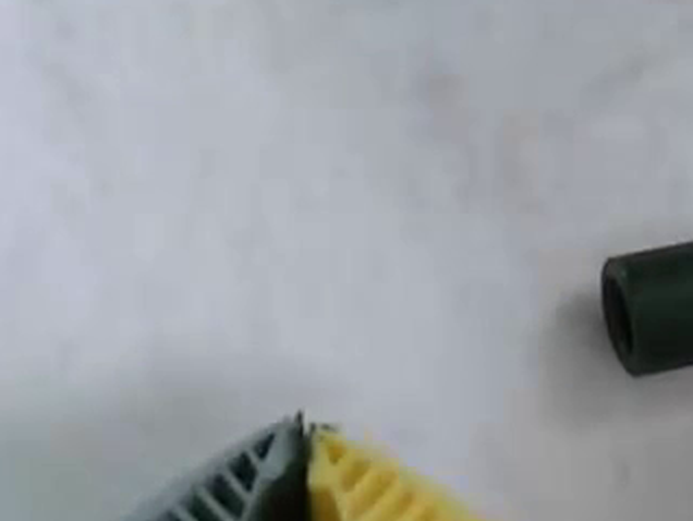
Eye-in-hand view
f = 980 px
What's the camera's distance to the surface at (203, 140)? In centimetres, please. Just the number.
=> 16.2
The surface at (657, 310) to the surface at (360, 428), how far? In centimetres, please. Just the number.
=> 4.7
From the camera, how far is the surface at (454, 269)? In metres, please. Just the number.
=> 0.154
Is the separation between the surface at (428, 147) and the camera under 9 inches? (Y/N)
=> Y
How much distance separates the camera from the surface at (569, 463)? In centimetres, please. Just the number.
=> 14.6
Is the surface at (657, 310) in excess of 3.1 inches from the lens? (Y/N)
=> Y
